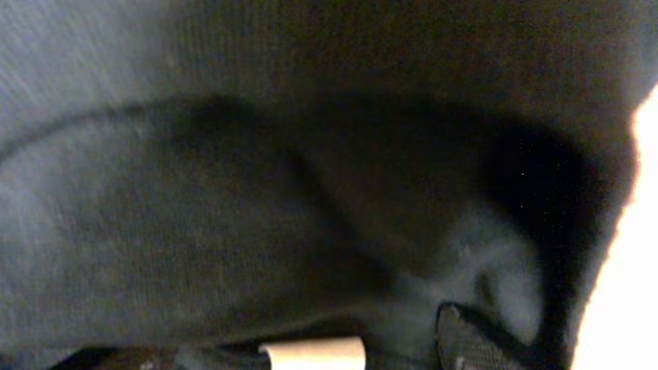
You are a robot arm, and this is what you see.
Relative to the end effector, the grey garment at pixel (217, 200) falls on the left.
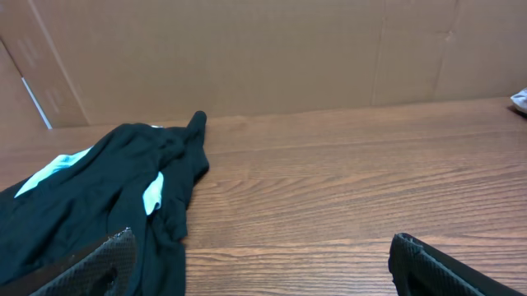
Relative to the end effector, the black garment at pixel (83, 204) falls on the left.
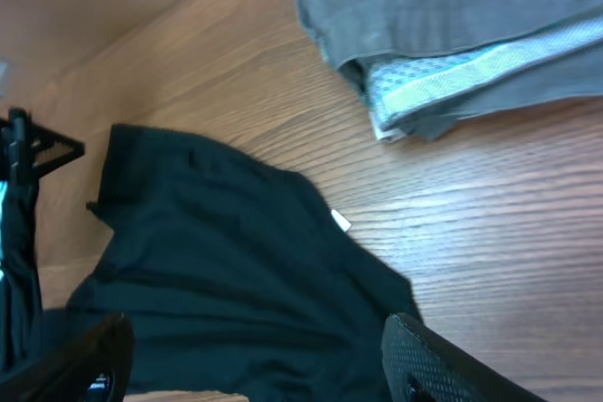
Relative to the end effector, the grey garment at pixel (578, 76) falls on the right.
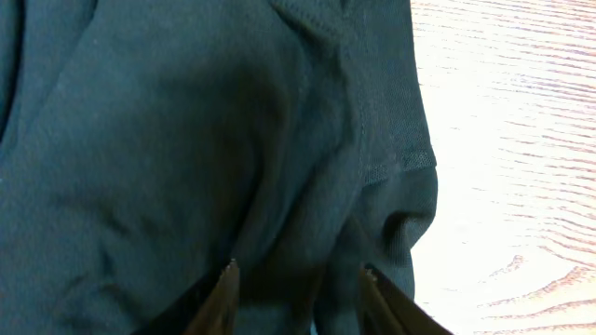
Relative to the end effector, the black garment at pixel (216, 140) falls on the left.
